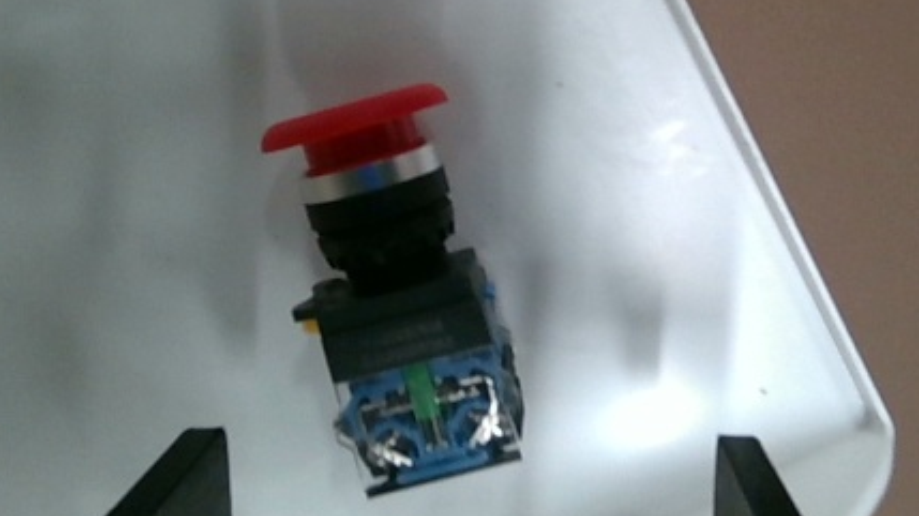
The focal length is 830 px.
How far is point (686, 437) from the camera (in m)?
0.204
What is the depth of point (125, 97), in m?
0.198
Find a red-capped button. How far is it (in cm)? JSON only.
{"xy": [369, 129], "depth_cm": 17.5}
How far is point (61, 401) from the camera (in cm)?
20.1
